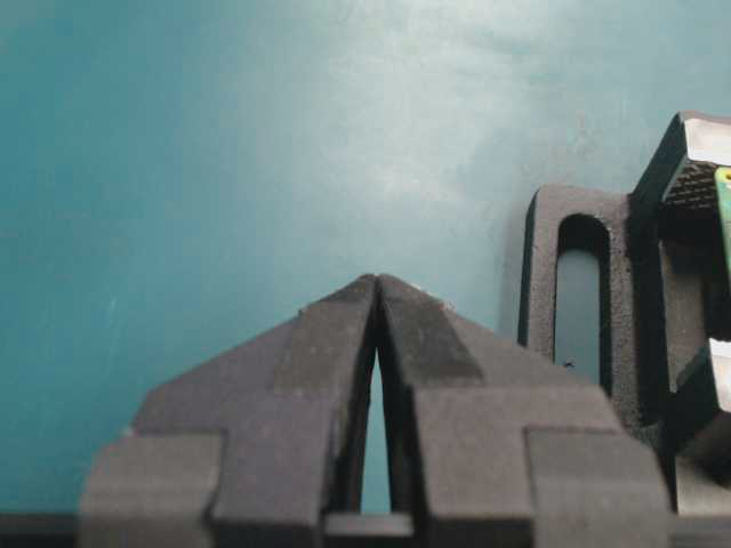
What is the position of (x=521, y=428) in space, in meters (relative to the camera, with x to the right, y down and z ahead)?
(0.018, 0.017, 0.075)

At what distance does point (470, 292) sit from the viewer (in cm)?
23.6

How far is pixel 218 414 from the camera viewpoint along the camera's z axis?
7.9cm

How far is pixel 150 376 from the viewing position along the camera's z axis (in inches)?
8.38

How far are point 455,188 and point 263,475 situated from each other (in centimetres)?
20.3

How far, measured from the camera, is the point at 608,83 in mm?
302

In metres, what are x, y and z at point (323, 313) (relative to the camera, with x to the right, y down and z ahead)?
(-0.005, 0.007, 0.116)

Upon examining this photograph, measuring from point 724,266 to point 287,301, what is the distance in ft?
0.412

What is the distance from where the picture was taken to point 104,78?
0.287 meters

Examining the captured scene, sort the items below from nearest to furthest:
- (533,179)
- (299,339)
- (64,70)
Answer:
(299,339) < (533,179) < (64,70)

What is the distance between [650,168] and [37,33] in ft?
0.808

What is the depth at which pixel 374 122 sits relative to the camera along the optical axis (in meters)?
0.281

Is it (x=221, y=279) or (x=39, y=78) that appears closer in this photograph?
(x=221, y=279)

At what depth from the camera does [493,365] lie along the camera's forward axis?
9.0 centimetres

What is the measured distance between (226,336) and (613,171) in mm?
156

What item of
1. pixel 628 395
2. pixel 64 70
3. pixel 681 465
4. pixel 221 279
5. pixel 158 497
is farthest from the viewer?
pixel 64 70

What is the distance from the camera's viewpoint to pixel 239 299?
0.230 meters

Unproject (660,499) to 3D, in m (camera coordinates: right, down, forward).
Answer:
(0.029, 0.021, 0.067)

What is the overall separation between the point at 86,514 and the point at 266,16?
0.922ft

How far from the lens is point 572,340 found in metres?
0.228

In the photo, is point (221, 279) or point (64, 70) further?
point (64, 70)

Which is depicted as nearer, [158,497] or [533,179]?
[158,497]

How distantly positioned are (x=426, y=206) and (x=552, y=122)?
0.070m
